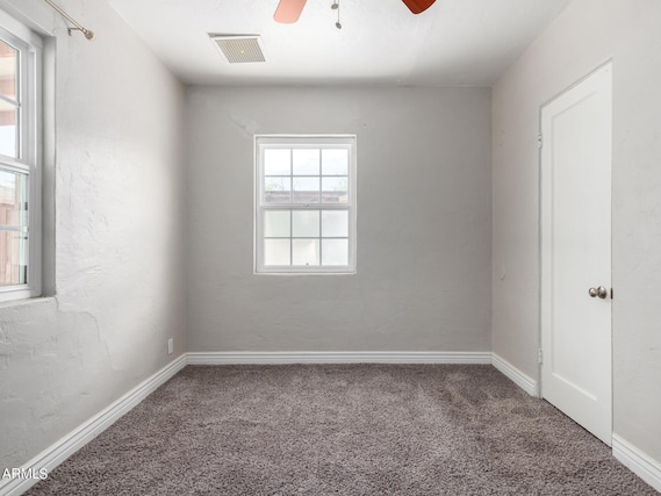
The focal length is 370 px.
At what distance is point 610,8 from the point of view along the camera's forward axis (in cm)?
198

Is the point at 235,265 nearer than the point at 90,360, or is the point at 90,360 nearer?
the point at 90,360

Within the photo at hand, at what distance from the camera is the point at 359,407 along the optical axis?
2.60 m

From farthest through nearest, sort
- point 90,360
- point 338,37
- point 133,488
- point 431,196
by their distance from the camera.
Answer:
point 431,196, point 338,37, point 90,360, point 133,488

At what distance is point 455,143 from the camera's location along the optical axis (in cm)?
354

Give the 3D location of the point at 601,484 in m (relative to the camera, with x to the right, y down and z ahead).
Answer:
(1.28, 1.12, 1.74)

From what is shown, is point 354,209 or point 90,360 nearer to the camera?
point 90,360

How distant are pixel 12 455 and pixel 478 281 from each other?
11.3 ft

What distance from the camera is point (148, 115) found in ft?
9.44

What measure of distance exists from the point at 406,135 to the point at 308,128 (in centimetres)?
93

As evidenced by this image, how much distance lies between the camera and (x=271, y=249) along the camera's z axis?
3679mm

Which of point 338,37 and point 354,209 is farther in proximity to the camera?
point 354,209

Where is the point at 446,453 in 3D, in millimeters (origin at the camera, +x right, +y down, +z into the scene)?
(629, 1110, 2003)

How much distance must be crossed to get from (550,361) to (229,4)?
3220 mm

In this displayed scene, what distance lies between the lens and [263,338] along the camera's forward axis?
359cm

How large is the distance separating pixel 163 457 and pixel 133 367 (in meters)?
0.88

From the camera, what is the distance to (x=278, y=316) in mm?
3595

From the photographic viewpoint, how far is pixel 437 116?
3.54 meters

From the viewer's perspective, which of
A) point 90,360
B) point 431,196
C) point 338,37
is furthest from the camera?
point 431,196

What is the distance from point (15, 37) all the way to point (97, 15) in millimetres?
603

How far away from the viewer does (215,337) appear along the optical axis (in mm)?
3602

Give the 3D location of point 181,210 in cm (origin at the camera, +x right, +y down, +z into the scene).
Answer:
(-138, -35, 350)

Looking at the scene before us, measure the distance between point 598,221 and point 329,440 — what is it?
78.3 inches
